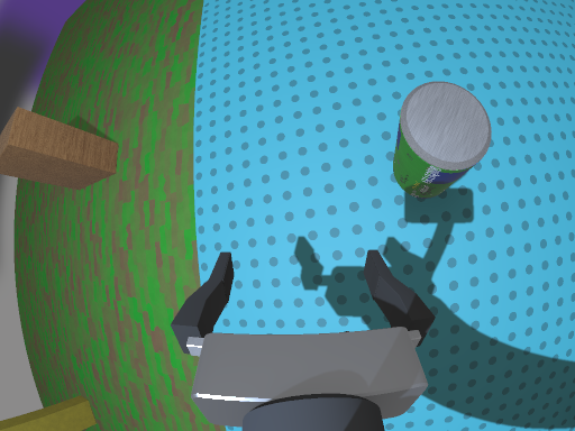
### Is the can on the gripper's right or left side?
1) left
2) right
2

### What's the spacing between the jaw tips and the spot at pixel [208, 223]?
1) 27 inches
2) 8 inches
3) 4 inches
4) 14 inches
2

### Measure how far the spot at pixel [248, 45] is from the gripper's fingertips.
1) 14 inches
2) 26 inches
1

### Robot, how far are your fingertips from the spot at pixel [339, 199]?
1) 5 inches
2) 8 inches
1

